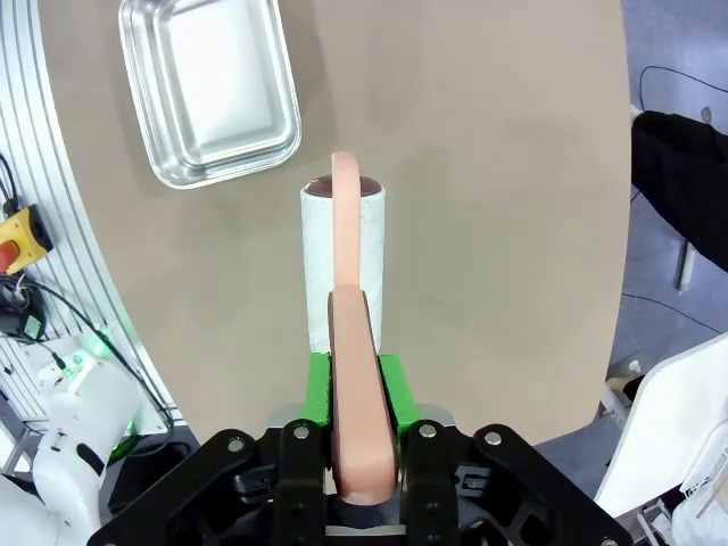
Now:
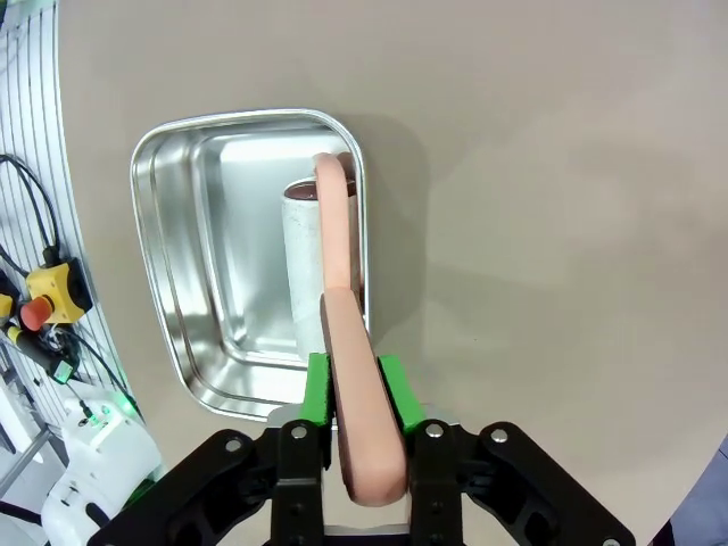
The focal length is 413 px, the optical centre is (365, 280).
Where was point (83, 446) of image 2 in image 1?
[62, 396]
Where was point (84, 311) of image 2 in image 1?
[46, 251]
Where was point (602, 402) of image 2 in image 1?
[492, 141]
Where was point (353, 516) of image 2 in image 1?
hidden
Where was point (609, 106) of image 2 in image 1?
out of view
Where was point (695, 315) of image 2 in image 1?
[538, 59]
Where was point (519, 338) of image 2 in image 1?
[404, 92]
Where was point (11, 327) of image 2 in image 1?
out of view
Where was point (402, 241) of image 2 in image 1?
[302, 39]
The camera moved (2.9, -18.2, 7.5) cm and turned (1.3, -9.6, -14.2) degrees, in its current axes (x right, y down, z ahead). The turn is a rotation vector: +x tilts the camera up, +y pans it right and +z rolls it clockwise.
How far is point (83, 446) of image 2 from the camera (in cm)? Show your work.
In image 1: (62, 396)
Lens distortion: too large to triangulate
Depth ≈ 51.7 cm
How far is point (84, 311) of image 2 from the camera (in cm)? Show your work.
In image 1: (46, 251)
Lens distortion: too large to triangulate
Depth ≈ 49.0 cm
